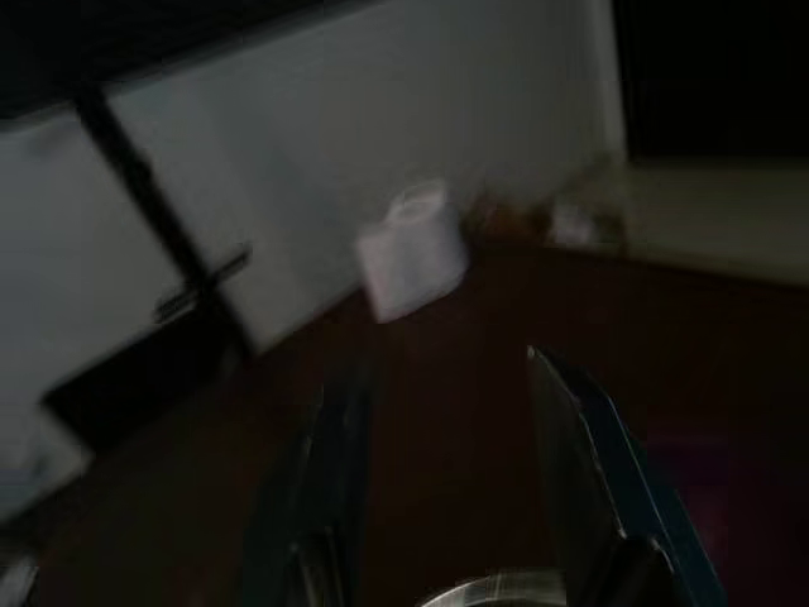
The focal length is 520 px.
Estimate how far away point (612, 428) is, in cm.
8.0
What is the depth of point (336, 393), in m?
0.09
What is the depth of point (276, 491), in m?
0.07
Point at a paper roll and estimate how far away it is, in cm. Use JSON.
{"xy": [411, 247], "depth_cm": 54.3}
